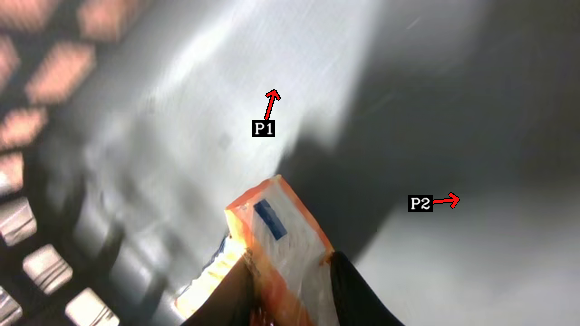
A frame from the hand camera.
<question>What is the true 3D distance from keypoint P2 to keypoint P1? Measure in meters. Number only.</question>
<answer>0.083</answer>
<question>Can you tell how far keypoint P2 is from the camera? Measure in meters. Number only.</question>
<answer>0.113</answer>
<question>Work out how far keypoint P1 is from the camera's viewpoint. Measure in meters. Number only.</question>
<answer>0.117</answer>
